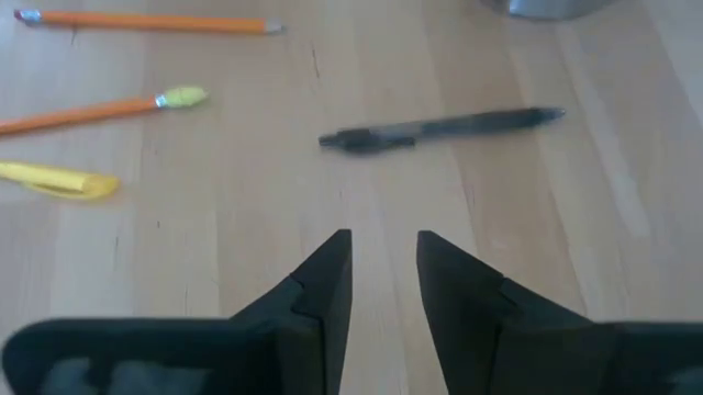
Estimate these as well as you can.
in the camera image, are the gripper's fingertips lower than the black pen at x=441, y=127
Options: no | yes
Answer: yes
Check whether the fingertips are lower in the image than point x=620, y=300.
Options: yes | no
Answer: no
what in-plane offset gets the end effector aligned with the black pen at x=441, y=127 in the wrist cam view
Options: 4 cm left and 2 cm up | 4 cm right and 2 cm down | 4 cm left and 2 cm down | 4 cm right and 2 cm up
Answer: 4 cm right and 2 cm up
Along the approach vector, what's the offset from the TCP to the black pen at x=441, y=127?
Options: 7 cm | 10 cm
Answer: 10 cm
